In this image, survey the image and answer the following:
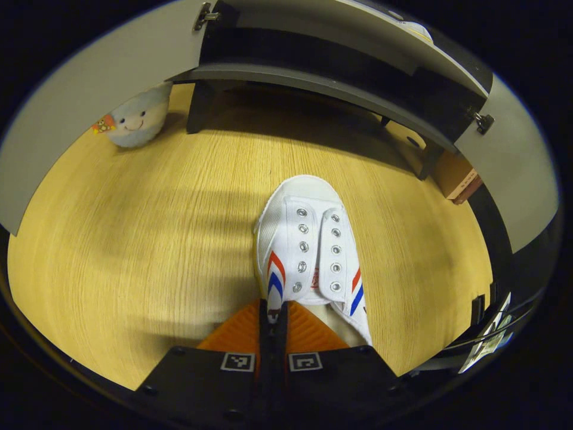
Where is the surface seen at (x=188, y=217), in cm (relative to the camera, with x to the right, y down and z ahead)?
(-10.4, 0.2, 18.4)

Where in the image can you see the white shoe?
(310,250)

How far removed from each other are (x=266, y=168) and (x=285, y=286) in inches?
7.26

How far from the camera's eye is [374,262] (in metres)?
0.217

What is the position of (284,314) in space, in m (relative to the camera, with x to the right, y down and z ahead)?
(0.000, 0.074, 0.110)

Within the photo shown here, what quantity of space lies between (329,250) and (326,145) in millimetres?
254

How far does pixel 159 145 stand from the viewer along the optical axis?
0.236 m

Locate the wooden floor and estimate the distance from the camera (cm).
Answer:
[139,239], 15.7 cm

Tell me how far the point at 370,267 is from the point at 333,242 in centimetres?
8.9

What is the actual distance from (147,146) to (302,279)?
1.024 feet

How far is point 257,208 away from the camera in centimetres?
21.3

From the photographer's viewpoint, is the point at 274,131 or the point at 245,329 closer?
the point at 245,329

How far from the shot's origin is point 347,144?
361mm

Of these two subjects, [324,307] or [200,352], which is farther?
[324,307]

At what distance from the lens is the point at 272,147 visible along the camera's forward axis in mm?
288

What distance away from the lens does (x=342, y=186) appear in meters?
0.279

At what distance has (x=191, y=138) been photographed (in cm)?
26.0

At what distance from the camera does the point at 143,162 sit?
21.1cm

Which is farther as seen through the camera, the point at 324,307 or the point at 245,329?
the point at 324,307
